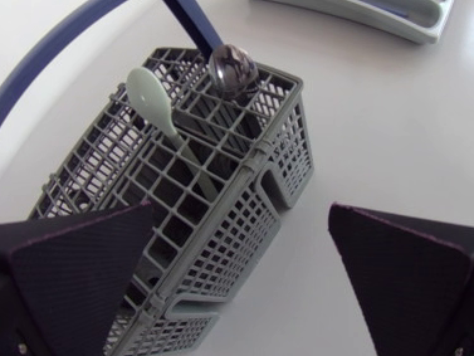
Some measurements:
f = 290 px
[INFO] the shiny metal spoon at (230, 66) width, estimated (metres): 0.027
[INFO] the shiny metal spoon at (230, 66) distance from viewpoint (metres): 0.166
[INFO] 3D distance between the pale green spoon at (150, 100) and the blue arched handle at (45, 50) (metres): 0.065
